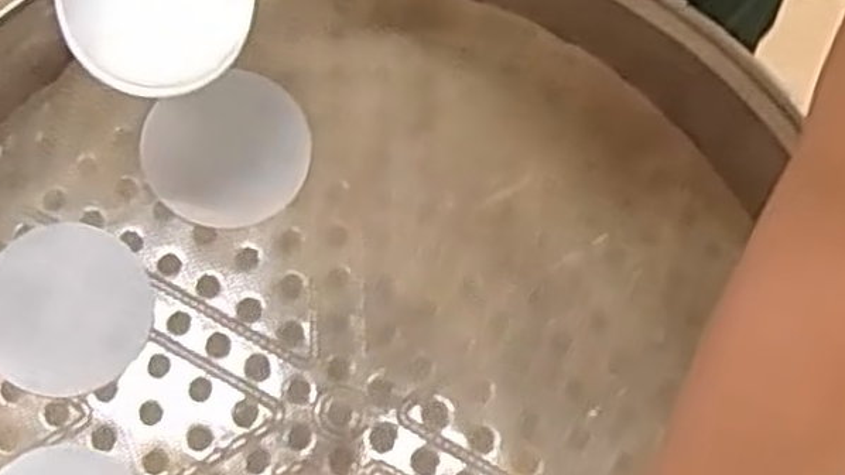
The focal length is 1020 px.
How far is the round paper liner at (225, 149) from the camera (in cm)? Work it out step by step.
Endpoints: (139, 148), (311, 148)
True span ≈ 9.9 cm
Span in the image = 311 − 139 = 172 px
Distance from the camera = focal length × true span ÷ span in the image = 1020 × 9.9 ÷ 172 = 58.7 cm
